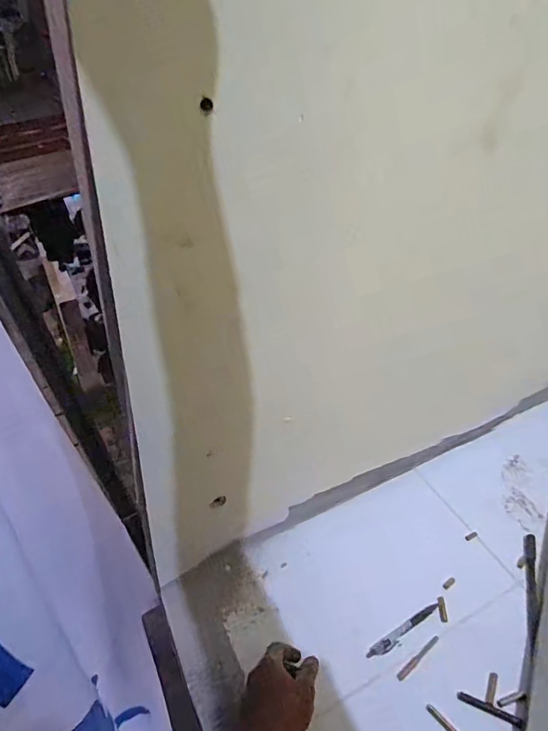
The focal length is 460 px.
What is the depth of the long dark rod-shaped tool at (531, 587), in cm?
75.8
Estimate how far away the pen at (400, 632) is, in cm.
70.1
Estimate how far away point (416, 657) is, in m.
0.67
